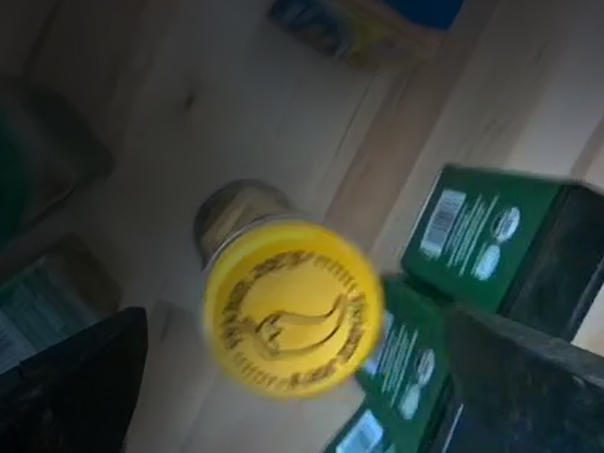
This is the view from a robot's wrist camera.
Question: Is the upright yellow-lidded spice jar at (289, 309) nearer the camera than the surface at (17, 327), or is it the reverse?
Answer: upright yellow-lidded spice jar at (289, 309)

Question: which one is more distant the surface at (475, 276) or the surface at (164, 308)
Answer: surface at (164, 308)

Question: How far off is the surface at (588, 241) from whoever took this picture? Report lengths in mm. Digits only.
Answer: 173

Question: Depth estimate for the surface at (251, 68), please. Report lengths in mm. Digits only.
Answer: 213

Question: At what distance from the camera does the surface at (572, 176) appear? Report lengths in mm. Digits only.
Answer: 264

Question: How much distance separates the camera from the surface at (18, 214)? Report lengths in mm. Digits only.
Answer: 104

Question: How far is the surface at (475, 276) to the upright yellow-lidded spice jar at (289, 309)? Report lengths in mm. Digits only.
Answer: 93

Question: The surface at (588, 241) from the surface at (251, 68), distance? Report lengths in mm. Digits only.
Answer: 147

